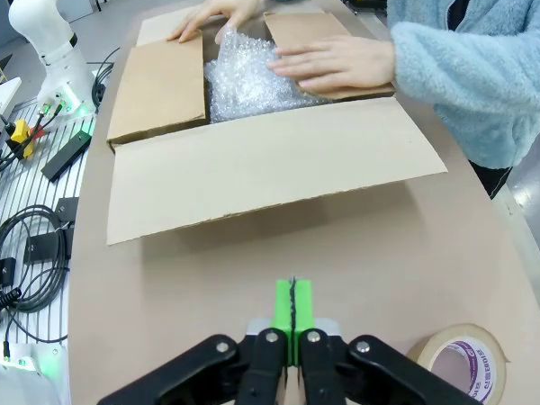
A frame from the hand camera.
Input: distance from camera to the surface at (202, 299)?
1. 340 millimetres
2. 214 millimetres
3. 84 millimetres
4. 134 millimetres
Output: 1. 340 millimetres
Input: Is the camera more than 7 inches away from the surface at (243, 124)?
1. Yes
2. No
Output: 1. Yes
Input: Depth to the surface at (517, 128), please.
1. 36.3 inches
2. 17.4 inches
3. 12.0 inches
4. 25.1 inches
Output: 2. 17.4 inches
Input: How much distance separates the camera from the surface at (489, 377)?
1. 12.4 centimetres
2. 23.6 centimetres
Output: 2. 23.6 centimetres
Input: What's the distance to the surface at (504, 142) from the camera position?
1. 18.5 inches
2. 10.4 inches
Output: 1. 18.5 inches
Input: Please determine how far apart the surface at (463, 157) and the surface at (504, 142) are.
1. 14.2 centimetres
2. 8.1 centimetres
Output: 1. 14.2 centimetres
